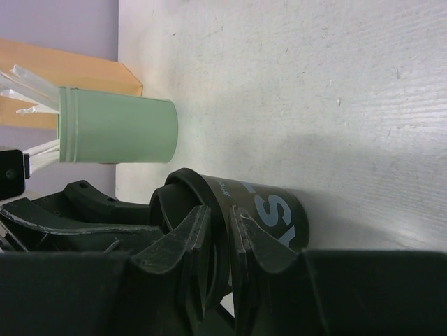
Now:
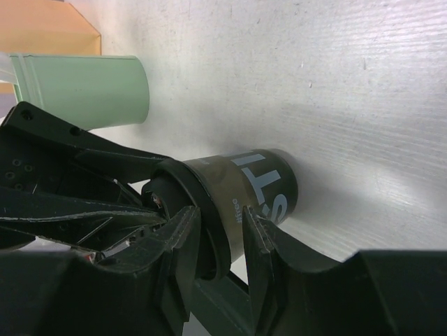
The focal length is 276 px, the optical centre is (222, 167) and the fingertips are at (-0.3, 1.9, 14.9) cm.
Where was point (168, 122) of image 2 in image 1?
[193, 158]
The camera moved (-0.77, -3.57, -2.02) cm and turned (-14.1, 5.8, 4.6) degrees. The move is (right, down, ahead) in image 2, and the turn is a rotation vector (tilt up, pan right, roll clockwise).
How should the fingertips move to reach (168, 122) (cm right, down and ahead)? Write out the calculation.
Match in image 1: (193, 158)
Lens distortion: small
Corrected for the turn = (193, 158) rotated by (14.1, -5.8, -4.6) degrees = (159, 91)
Disparity in y = 91 - 122 = -31 px
Pixels from centre = 91 - 167 = -76 px
Depth = (focal length · move down - pixels from centre · move ahead) / disparity = (276 · (-3.57) - (-76) · (-2.02)) / (-31) = (-985.32 - 153.52) / (-31) = -1138.84 / (-31) = 36.7 cm
Right of the camera = (x - centre x) · depth / focal length = (168 - 222) · 36.7 / 276 = -7.2 cm
Down from the camera = (y - centre y) · depth / focal length = (122 - 167) · 36.7 / 276 = -6.0 cm
From the fingertips = (right, down, depth) - fingertips = (-7.2, -6.0, 36.7) - (-0.3, 1.9, 14.9) = (-6.9, -7.9, 21.8) cm
Between the fingers? no
